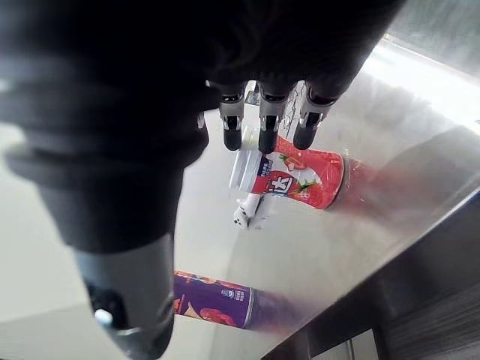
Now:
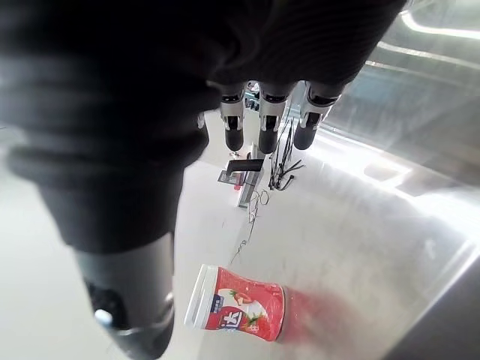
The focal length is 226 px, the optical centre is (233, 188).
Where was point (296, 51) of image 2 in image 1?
on the gripper
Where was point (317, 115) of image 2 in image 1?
on the gripper
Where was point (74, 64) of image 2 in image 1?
on the gripper
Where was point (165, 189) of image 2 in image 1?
on the gripper
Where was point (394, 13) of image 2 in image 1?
on the gripper
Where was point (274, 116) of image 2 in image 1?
on the gripper
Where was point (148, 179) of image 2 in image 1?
on the gripper
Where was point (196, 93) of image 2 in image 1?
on the gripper
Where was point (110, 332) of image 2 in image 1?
on the gripper
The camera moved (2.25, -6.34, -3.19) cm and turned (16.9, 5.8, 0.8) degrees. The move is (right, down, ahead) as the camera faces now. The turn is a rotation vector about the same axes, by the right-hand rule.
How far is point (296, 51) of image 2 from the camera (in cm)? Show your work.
In image 1: it moves with the camera, so can't triangulate
Estimated depth ≈ 7.3 cm
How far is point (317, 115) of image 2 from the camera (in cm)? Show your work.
In image 1: it moves with the camera, so can't triangulate
Estimated depth ≈ 15.2 cm
